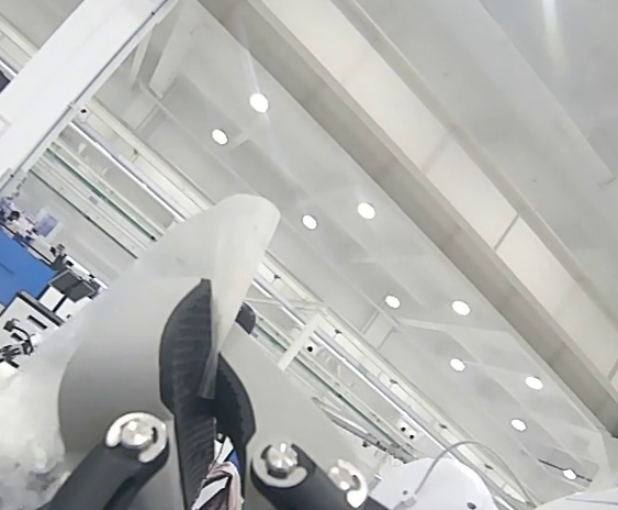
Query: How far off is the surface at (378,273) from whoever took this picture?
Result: 10710 millimetres
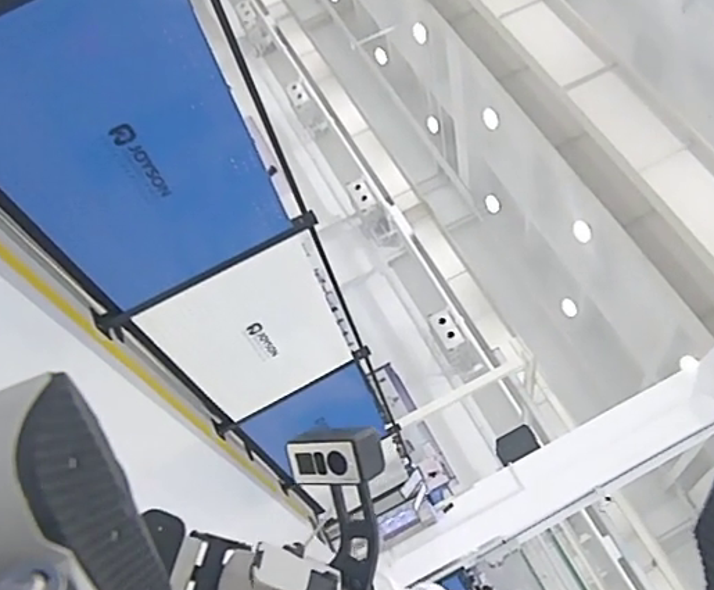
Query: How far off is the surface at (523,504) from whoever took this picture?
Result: 7356 millimetres
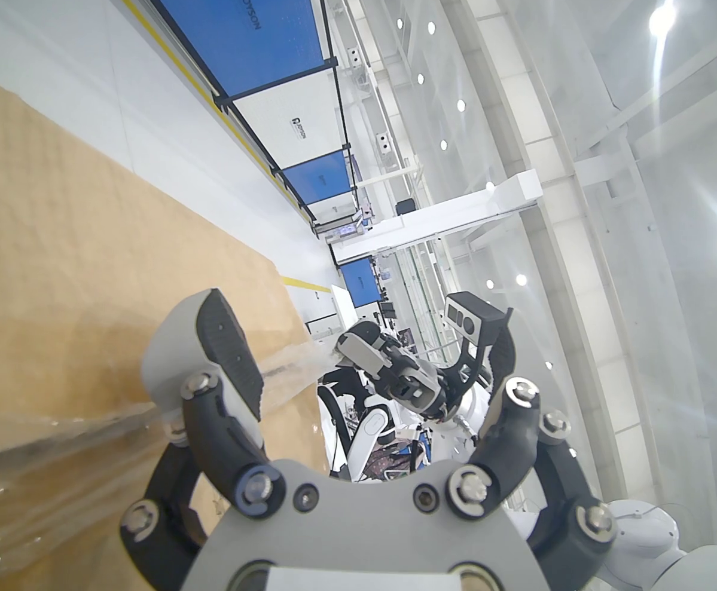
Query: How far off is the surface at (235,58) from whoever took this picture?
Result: 2150 millimetres
